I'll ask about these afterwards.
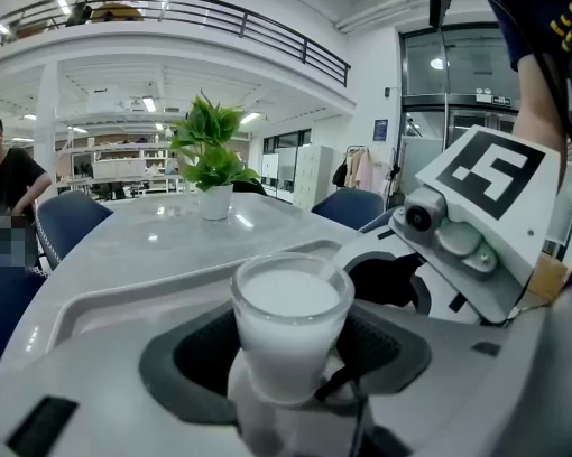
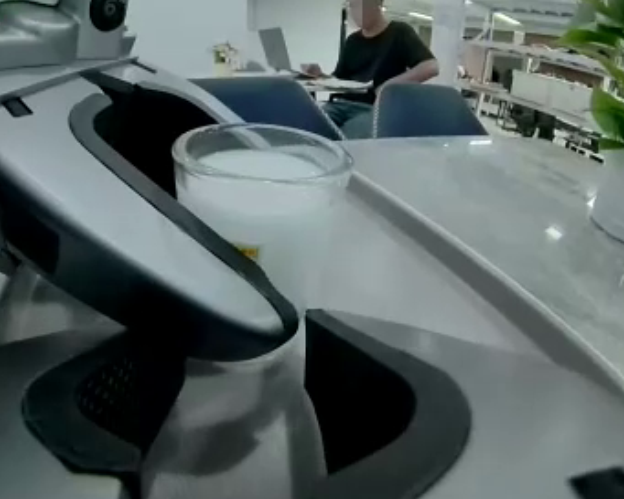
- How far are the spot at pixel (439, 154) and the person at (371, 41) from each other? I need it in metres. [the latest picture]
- roughly 1.34 meters
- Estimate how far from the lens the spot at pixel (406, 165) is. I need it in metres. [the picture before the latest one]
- roughly 2.97 meters
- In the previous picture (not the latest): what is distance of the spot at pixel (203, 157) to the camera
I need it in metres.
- roughly 0.38 meters
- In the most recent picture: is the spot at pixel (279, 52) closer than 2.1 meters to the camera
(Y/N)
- Y
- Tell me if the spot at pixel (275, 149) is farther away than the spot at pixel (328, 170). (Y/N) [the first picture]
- Y
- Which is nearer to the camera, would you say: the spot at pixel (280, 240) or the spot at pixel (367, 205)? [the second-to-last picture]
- the spot at pixel (280, 240)
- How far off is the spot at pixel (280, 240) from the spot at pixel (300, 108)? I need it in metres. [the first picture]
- roughly 4.88 meters
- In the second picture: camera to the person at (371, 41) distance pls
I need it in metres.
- roughly 1.31 meters
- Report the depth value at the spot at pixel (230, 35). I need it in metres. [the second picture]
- roughly 2.17 meters
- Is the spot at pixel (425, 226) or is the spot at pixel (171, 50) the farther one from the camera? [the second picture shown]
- the spot at pixel (171, 50)
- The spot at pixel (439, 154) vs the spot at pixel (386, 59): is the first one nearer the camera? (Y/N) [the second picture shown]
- Y
